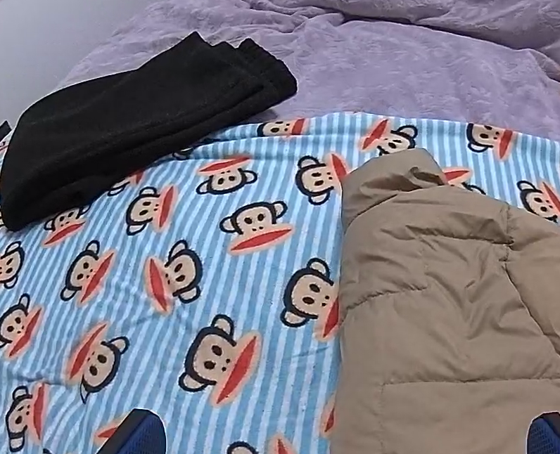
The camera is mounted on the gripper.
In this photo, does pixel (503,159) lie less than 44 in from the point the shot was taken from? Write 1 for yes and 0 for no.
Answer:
1
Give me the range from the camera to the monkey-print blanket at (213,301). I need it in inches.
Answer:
17.0 in
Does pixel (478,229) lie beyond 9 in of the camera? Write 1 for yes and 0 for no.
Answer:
1
